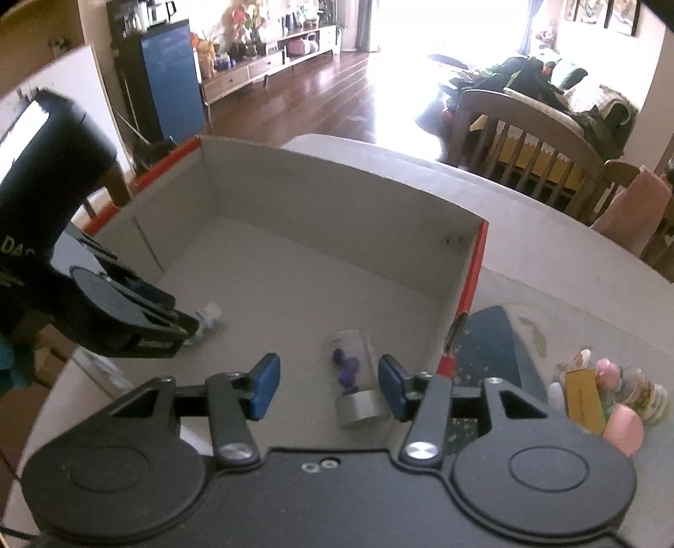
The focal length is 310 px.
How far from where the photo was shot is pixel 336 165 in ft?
0.807

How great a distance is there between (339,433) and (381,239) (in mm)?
170

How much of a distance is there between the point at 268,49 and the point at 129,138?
1.642m

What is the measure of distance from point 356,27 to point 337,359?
486.4cm

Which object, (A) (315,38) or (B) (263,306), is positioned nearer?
(B) (263,306)

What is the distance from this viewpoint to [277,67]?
248.6 cm

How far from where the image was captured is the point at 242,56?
2189 millimetres

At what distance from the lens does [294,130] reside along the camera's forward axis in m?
2.013

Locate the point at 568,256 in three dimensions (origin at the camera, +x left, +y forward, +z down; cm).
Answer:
(-33.3, 34.4, -4.7)

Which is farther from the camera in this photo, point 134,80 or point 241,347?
point 134,80

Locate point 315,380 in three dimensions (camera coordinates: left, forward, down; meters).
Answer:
(0.012, 0.250, 0.074)

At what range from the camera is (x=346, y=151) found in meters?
0.450

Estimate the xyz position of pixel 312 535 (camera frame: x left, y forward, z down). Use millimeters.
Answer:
(3, 38, 38)

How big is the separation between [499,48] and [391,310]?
181.50 inches

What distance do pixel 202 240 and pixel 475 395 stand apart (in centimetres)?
33.0

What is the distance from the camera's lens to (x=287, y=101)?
2.335m

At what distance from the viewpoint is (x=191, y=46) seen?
1494 mm

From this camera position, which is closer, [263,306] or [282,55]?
[263,306]

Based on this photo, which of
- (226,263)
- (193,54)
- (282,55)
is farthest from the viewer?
(282,55)

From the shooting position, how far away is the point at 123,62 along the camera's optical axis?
1.278 metres

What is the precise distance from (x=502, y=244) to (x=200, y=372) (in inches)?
14.42

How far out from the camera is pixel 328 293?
0.301 metres

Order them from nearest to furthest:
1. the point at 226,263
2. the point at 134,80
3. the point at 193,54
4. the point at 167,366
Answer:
1. the point at 167,366
2. the point at 226,263
3. the point at 134,80
4. the point at 193,54
